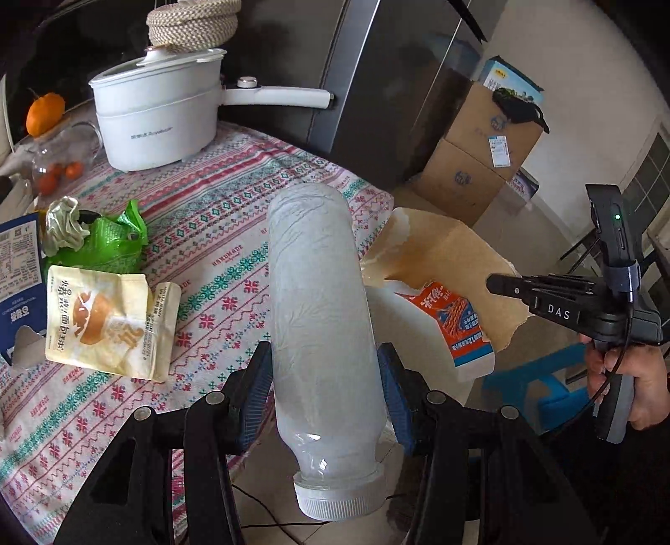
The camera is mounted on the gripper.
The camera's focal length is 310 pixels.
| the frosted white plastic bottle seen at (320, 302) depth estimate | 10.1 cm |
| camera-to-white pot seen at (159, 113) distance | 25.4 cm |
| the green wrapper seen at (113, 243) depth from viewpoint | 23.1 cm |
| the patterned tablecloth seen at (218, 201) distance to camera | 32.1 cm |
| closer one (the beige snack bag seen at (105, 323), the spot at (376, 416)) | the spot at (376, 416) |
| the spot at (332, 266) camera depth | 10.9 cm |
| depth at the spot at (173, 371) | 19.5 cm |
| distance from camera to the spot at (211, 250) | 27.7 cm |
